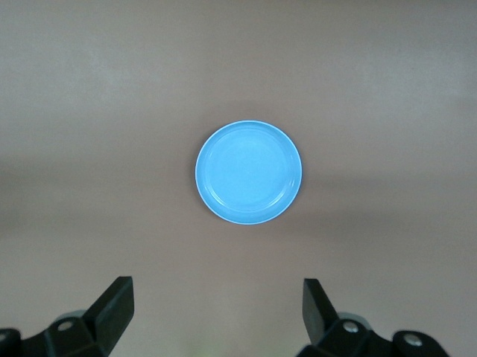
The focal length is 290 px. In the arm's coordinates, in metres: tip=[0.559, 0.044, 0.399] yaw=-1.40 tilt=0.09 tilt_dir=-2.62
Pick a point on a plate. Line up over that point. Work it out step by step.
Plate: pixel (249, 163)
Spot straight below the gripper: (226, 171)
Offset right in the image ≈ 0.043 m
Offset up in the image ≈ 0.015 m
Image right, in the arm's axes = (cos(yaw), sin(yaw)) = (cos(-1.40), sin(-1.40)) = (0.170, -0.985)
Image up, in the arm's axes = (-sin(yaw), cos(yaw)) = (0.985, 0.170)
Move = offset right · image right + offset up · image up = 0.043 · (0.170, -0.985) + 0.015 · (0.985, 0.170) = (0.022, -0.040) m
Target = tip + move = (0.559, 0.044) + (0.022, -0.040) = (0.581, 0.004) m
Length of the move = √(0.022² + (-0.040)²) = 0.046 m
Lined up to begin with (within 0.02 m)? 0.046 ≥ 0.02, so no
